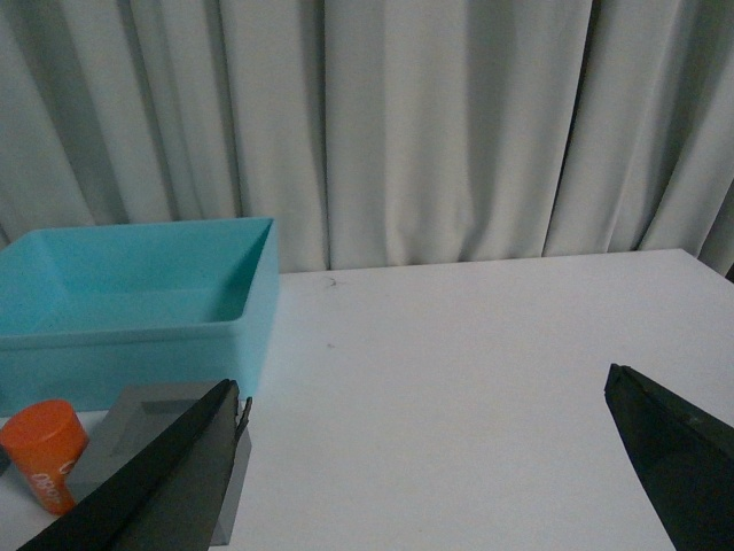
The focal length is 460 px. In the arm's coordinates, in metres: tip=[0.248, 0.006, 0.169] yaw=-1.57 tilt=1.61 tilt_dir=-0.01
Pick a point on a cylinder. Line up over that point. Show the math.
Cylinder: pixel (46, 454)
Going straight down, the gripper lands: below the picture
Offset right in the picture ≈ -0.241 m
Offset up in the picture ≈ 0.148 m
Picture right, in the arm's axes = (cos(yaw), sin(yaw)) = (cos(-1.57), sin(-1.57)) = (0.001, -1.000)
Picture up, in the arm's axes = (-sin(yaw), cos(yaw)) = (1.000, 0.001)
Move = offset right × picture right + offset up × picture up = -0.241 × (0.001, -1.000) + 0.148 × (1.000, 0.001) = (0.148, 0.241) m
Goal = tip + move = (0.248, 0.006) + (0.148, 0.241) = (0.396, 0.247) m
Distance to move = √(0.148² + 0.241²) = 0.283 m
Already lined up (within 0.02 m)? 0.283 ≥ 0.02, so no
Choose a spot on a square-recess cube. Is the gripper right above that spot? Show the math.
Square-recess cube: pixel (143, 419)
Going straight down, the gripper lands: below the picture
Offset right in the picture ≈ -0.185 m
Offset up in the picture ≈ 0.180 m
Picture right, in the arm's axes = (cos(yaw), sin(yaw)) = (cos(-1.57), sin(-1.57)) = (0.001, -1.000)
Picture up, in the arm's axes = (-sin(yaw), cos(yaw)) = (1.000, 0.001)
Move = offset right × picture right + offset up × picture up = -0.185 × (0.001, -1.000) + 0.180 × (1.000, 0.001) = (0.180, 0.185) m
Goal = tip + move = (0.248, 0.006) + (0.180, 0.185) = (0.428, 0.191) m
Distance to move = √(0.180² + 0.185²) = 0.258 m
Lined up (within 0.02 m)? 0.258 ≥ 0.02, so no
